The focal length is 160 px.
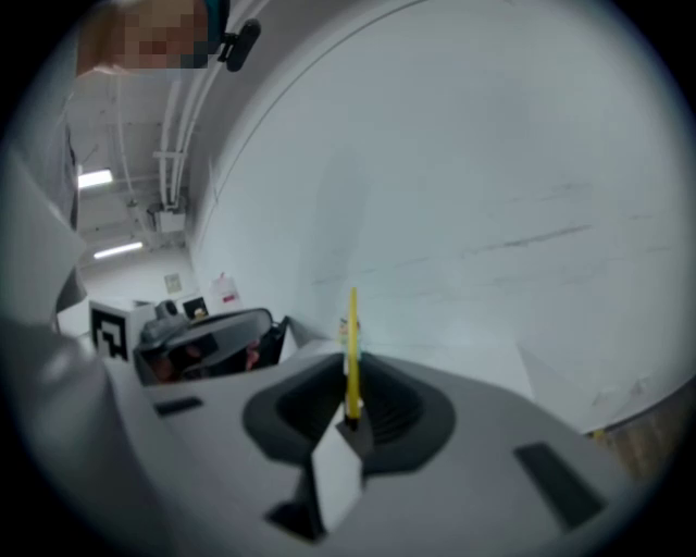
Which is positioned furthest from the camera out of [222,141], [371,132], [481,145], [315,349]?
[222,141]

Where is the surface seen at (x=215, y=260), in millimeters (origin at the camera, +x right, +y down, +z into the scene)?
(-1845, -176, 1871)

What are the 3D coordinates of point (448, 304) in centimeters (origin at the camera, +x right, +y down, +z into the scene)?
(30.3, 9.5, 45.8)

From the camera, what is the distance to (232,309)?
4.734 ft

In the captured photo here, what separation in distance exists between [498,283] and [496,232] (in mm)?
140

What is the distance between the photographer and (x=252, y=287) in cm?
124.5

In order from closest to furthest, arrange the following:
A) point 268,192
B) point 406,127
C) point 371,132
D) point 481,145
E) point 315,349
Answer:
point 481,145
point 406,127
point 371,132
point 315,349
point 268,192

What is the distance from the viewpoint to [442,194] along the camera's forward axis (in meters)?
0.40

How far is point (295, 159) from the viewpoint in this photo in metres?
0.66

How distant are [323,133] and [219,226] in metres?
1.66

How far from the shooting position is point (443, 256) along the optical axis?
43.8 cm

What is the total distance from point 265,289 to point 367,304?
0.83 m

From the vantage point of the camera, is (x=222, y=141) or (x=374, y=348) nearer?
(x=374, y=348)

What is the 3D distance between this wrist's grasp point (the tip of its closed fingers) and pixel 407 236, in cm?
45.3

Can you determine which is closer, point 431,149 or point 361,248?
point 431,149

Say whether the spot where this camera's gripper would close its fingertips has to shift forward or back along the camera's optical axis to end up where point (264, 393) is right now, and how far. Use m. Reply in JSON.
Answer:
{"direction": "back", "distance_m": 0.038}

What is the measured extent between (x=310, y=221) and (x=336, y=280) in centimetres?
28.5

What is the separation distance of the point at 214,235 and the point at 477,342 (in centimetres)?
254.4

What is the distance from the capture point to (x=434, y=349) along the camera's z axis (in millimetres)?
499

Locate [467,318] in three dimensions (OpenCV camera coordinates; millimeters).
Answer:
(357, 137, 431)

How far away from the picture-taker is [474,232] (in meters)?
0.37

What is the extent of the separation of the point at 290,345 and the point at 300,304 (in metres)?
0.45

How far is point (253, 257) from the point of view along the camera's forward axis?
1.10 m

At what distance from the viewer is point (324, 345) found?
778 mm

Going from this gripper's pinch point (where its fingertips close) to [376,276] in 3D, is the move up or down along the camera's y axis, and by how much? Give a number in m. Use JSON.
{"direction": "up", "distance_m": 0.041}

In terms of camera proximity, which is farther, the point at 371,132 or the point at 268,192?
the point at 268,192

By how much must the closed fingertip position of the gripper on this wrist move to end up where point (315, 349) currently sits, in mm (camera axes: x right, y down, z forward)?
(-163, 322, 645)
